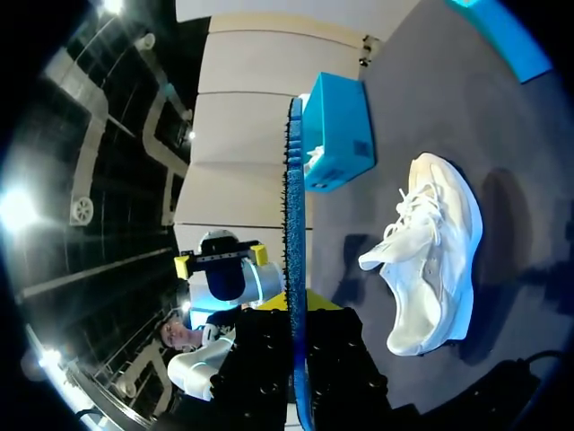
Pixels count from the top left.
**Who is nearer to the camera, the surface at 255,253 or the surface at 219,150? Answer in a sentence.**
Of the surface at 255,253 and the surface at 219,150, the lower depth value goes to the surface at 255,253.

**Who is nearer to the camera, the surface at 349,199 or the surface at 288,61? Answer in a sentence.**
Of the surface at 349,199 and the surface at 288,61, the lower depth value goes to the surface at 349,199.

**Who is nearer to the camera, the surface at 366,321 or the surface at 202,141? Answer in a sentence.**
Of the surface at 366,321 and the surface at 202,141, the lower depth value goes to the surface at 366,321.

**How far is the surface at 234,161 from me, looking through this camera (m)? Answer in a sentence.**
In camera coordinates, the surface at 234,161 has a depth of 1.91 meters.

